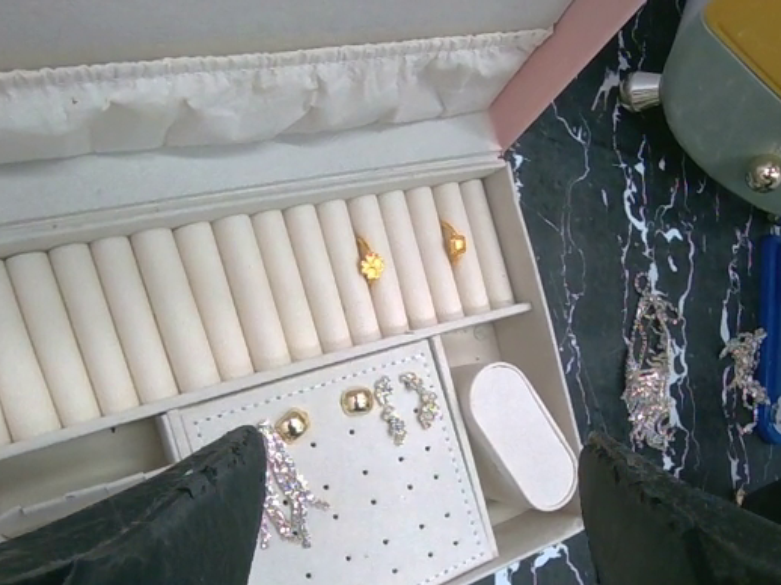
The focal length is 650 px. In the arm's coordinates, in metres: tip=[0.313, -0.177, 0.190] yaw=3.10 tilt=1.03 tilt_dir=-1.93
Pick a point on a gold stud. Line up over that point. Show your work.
Gold stud: at (293, 425)
Where the gripper would land: (295, 433)
Offset right in the image ≈ 0.000 m
Offset up in the image ≈ 0.003 m
Image right, in the arm's axes = (cos(yaw), sin(yaw)) = (cos(3.10), sin(3.10)) = (-0.999, 0.042)
Image up, in the arm's axes = (-sin(yaw), cos(yaw)) = (-0.042, -0.999)
Move = offset right · image right + offset up · image up = 0.000 · (-0.999, 0.042) + 0.003 · (-0.042, -0.999) = (0.000, -0.003) m
Target = tip + move = (0.313, -0.177) + (0.000, -0.003) = (0.313, -0.180) m
Length of the move = √(0.000² + (-0.003)²) = 0.003 m
Lined up before the move (within 0.02 m)? 0.003 < 0.02, so yes
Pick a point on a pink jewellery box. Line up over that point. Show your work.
Pink jewellery box: at (172, 196)
Where the gripper would land: (295, 433)
Offset right in the image ≈ -0.045 m
Offset up in the image ≈ 0.082 m
Image right, in the arm's axes = (cos(yaw), sin(yaw)) = (cos(3.10), sin(3.10)) = (-0.999, 0.042)
Image up, in the arm's axes = (-sin(yaw), cos(yaw)) = (-0.042, -0.999)
Move = offset right · image right + offset up · image up = -0.045 · (-0.999, 0.042) + 0.082 · (-0.042, -0.999) = (0.042, -0.084) m
Target = tip + move = (0.313, -0.177) + (0.042, -0.084) = (0.355, -0.261) m
Length of the move = √(0.042² + (-0.084)²) = 0.094 m
Lined up before the move (within 0.02 m)? 0.094 ≥ 0.02, so no
